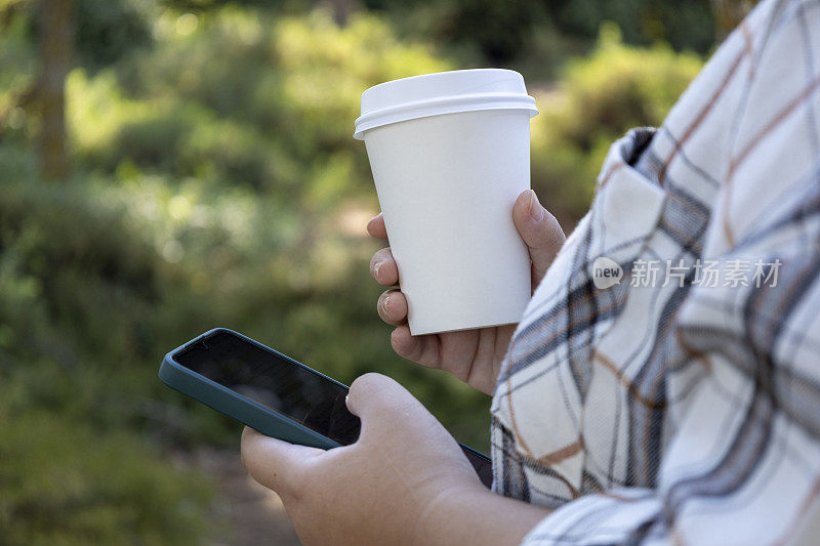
The surface at (x=634, y=246) and the lid rim near (x=441, y=108): which one is nearer to the camera?
the surface at (x=634, y=246)

How far is the white plastic cup lid near (x=443, y=95) away from the smartphone near (x=273, y=392) (centimeters)? Round it.
about 16 centimeters

How far is the smartphone near (x=273, y=392) from where the picture was taken (centimeters)? Round it.
about 55 centimeters

is the white plastic cup lid near (x=443, y=95) more distant from the lens than the surface at (x=554, y=466)
(yes/no)
yes

distance camera the surface at (x=716, y=103)
Use centimeters. Round it.
about 42 centimeters

What's the range from the camera to the surface at (x=669, y=190) (centimeters)? Round it.
about 43 centimeters

Measure the lid rim near (x=441, y=108) to the surface at (x=554, y=466), straight line. Use centimeters. Round it.
about 21 centimeters

